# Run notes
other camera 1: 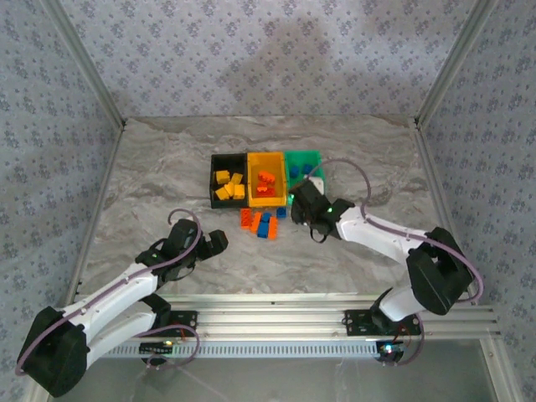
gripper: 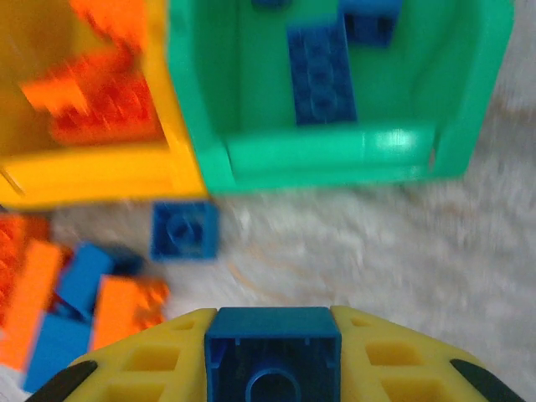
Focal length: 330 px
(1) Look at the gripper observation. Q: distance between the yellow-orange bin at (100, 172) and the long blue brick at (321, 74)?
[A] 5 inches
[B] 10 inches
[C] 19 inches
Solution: A
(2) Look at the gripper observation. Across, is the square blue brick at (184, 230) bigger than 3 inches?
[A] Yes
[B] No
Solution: B
